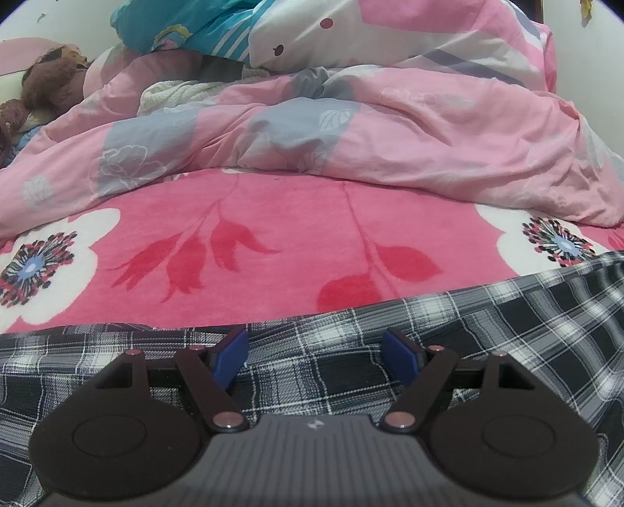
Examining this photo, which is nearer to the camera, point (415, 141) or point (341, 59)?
point (415, 141)

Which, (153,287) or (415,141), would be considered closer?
(153,287)

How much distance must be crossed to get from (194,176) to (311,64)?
0.983 feet

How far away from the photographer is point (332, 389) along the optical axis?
0.428 feet

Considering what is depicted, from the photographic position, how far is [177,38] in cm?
40.7

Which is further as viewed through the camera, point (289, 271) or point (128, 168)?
point (128, 168)

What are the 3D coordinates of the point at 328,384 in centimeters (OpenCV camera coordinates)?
(0.7, 5.7, 13.3)

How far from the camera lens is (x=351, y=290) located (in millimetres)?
206

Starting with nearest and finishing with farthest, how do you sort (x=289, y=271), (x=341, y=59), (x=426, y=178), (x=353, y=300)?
(x=353, y=300) < (x=289, y=271) < (x=426, y=178) < (x=341, y=59)

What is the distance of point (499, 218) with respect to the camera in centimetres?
30.3

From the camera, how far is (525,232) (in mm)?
286

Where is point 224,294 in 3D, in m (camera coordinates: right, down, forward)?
(-0.064, 0.020, 0.201)

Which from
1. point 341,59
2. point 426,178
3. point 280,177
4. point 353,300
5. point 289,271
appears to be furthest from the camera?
point 341,59

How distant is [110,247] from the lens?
0.246m

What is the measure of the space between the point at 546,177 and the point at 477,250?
234 millimetres

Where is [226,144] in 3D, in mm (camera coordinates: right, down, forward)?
(-135, -186, 406)

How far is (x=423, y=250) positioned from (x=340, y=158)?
17.6 centimetres

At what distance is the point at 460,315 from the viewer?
170 millimetres

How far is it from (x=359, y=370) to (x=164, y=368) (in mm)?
93

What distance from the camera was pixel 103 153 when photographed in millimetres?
313

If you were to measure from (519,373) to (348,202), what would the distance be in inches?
10.43

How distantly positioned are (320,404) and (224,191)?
29.6 cm

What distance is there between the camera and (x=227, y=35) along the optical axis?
40.3cm
